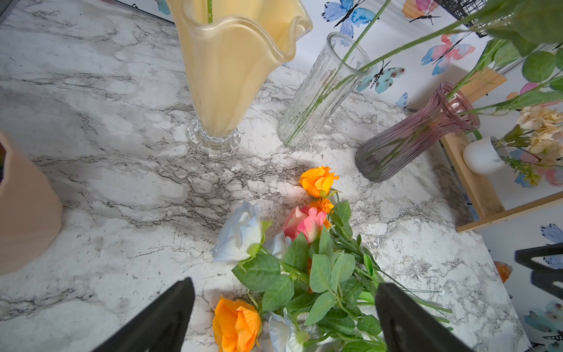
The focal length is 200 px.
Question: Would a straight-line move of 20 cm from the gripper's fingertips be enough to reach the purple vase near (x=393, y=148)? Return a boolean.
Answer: false

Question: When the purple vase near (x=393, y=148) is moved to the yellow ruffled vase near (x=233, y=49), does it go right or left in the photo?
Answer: left

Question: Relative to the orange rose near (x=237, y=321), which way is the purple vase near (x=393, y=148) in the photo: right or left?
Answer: right

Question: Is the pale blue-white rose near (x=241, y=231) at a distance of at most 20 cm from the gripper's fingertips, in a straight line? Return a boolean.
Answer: true

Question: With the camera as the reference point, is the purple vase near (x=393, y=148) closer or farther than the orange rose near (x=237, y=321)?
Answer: farther

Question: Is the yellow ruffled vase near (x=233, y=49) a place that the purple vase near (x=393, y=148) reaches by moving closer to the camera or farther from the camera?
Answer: closer

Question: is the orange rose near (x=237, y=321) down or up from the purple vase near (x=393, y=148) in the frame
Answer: down

